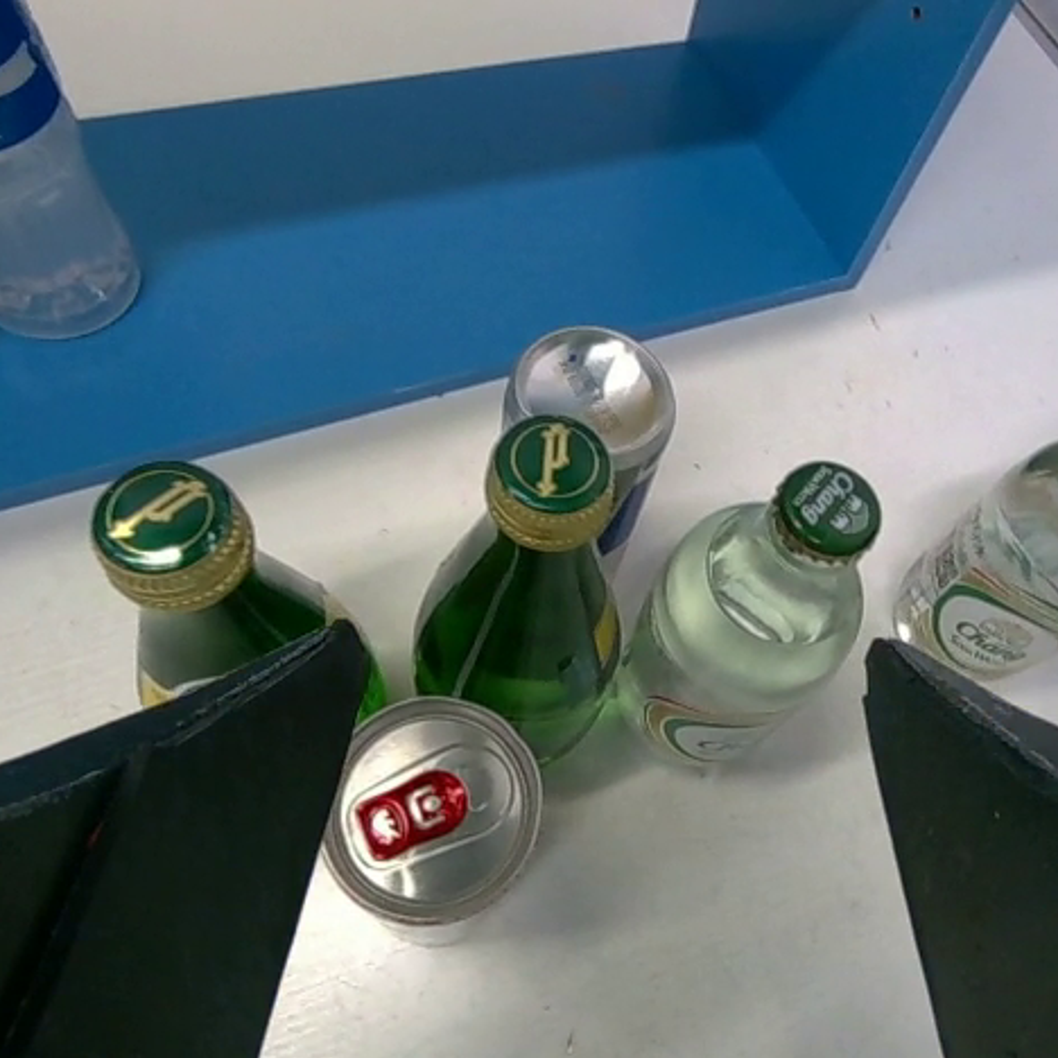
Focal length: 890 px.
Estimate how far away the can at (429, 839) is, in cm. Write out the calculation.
Actual size ≈ 5.3 cm
Edges: (404, 932), (468, 703)
Size in the image = √((468 − 404)² + (932 − 703)²) = 238 px
Distance = focal length × actual size / size in the image = 890 × 5.3 / 238 = 19.8 cm
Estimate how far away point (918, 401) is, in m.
0.468
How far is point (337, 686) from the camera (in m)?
0.140
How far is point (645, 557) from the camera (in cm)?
39.5
